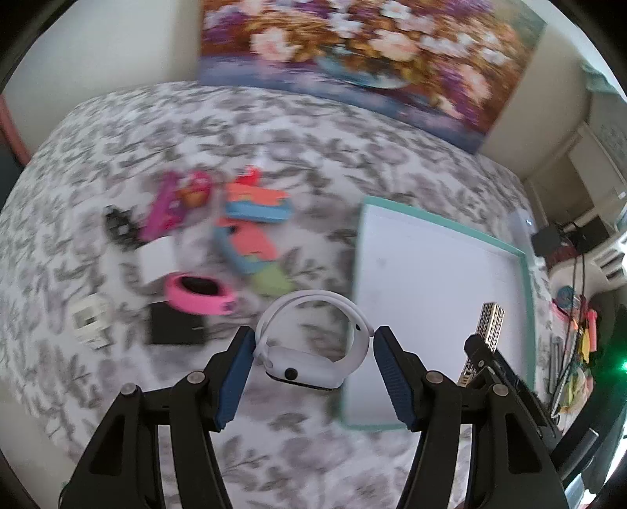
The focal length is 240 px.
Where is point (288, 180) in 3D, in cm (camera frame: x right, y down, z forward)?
(-2.9, -10.6, 27.5)

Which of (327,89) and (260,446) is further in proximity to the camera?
(327,89)

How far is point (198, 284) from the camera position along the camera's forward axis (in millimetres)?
201

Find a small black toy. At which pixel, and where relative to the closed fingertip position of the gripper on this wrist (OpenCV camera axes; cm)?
(118, 225), offset (-20.9, -8.2, 6.4)

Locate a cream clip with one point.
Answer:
(88, 319)

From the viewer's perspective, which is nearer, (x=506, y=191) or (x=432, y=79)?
(x=432, y=79)

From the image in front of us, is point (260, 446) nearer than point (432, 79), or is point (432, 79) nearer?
point (260, 446)

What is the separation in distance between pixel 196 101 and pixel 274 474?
21.57 inches

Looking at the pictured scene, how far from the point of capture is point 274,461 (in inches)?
6.61

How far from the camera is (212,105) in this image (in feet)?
1.043

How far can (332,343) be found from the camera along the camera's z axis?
218 millimetres

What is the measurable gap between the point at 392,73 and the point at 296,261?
365 millimetres

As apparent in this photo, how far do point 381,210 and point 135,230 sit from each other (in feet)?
0.900

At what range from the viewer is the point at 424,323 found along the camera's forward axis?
0.236 meters

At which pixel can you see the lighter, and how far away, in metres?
[490, 325], 0.157 metres

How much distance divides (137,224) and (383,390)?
32.7cm

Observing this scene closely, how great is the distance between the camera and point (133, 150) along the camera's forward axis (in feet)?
0.871

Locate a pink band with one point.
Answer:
(198, 300)

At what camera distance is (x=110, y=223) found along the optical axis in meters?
0.195

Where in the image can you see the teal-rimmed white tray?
(522, 266)

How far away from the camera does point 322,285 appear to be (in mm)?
237

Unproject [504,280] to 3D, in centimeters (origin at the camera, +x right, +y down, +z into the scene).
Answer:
(29.0, 1.7, 27.9)

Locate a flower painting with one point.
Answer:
(372, 55)
